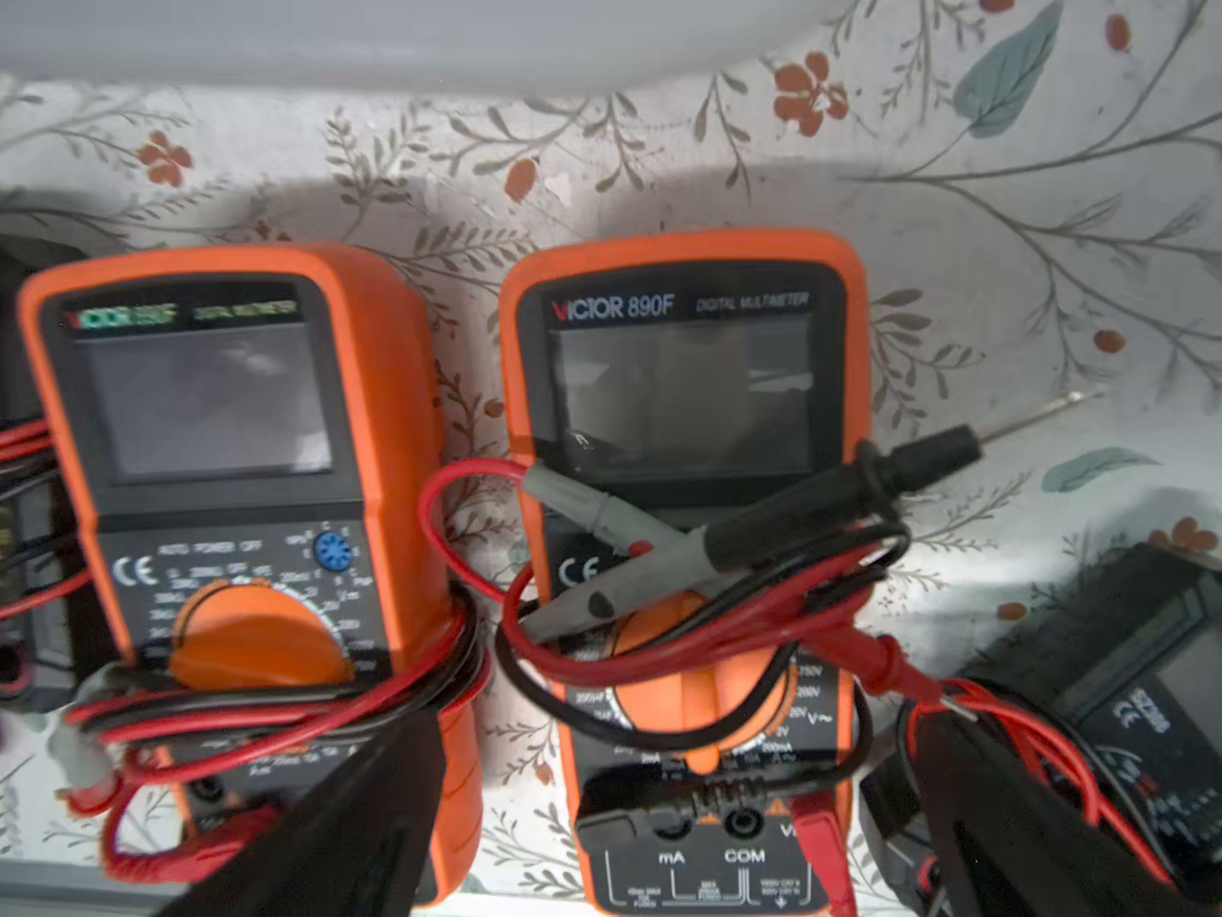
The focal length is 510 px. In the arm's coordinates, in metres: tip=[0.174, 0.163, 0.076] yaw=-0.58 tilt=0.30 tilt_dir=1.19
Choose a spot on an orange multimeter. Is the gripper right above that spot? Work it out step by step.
Orange multimeter: at (236, 371)
Where the gripper would land: (694, 680)
Gap right in the picture ≈ -0.109 m
Gap up in the picture ≈ 0.062 m
Picture right, in the arm's axes = (cos(yaw), sin(yaw)) = (cos(-0.58), sin(-0.58)) = (0.836, -0.548)
Picture up, in the arm's axes = (-sin(yaw), cos(yaw)) = (0.548, 0.836)
Move = gap right · picture right + gap up · picture up = -0.109 · (0.836, -0.548) + 0.062 · (0.548, 0.836) = (-0.057, 0.112) m
Target = tip + move = (0.174, 0.163) + (-0.057, 0.112) = (0.117, 0.275) m
Distance to move = √((-0.057)² + 0.112²) = 0.126 m
Lined up (within 0.02 m)? 0.126 ≥ 0.02, so no
